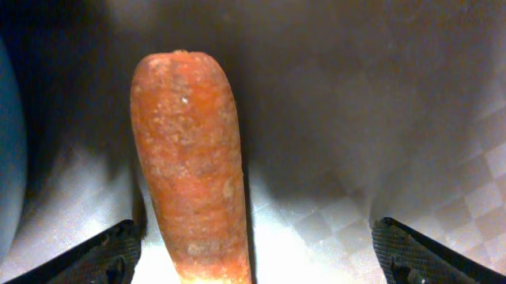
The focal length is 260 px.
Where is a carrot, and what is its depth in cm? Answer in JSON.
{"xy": [185, 125], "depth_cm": 6.1}
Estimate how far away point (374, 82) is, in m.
0.085
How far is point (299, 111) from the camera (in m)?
0.087
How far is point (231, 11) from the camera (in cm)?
7.8
